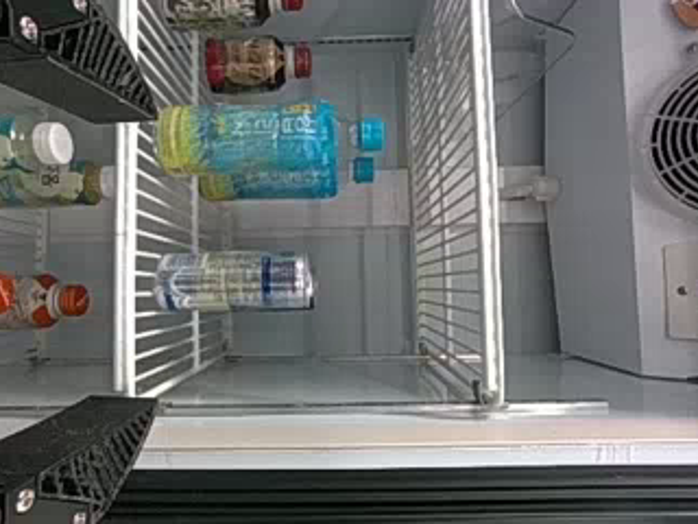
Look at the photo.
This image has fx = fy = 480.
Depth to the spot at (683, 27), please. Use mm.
507 millimeters
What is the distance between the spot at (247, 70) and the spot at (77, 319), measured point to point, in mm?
442 millimeters
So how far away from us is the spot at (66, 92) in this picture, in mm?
142 millimeters
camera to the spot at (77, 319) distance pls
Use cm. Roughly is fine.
69 centimeters
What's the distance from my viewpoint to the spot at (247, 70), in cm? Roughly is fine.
56 centimeters
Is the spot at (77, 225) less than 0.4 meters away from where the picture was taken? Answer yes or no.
no
